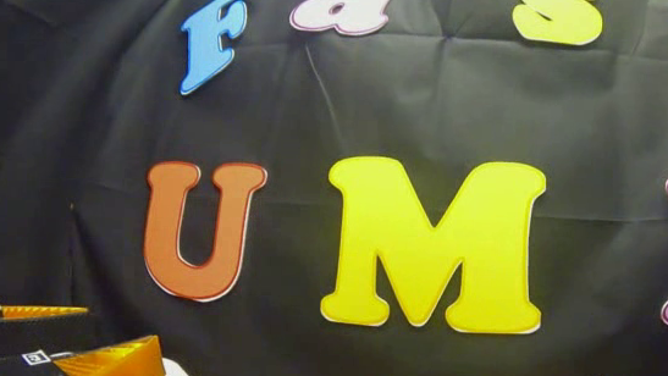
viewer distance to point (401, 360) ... 0.541 metres.
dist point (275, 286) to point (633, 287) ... 0.575 metres.
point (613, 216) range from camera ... 0.468 metres.
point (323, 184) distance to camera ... 0.649 metres.
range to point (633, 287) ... 0.427 metres.
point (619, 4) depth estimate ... 0.565 metres.
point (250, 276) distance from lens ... 0.659 metres.
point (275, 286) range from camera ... 0.638 metres.
